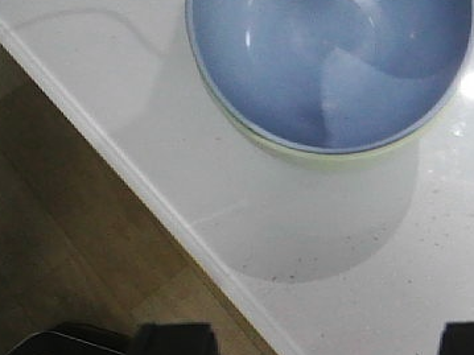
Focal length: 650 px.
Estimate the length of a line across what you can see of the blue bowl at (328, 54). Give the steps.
Actual size ≈ 13.3 cm
Opposite edges: (188, 25), (470, 25)
Size in the image = 470 - 188 = 282 px
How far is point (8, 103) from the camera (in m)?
1.175
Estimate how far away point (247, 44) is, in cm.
34.7
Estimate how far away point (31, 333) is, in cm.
103.8
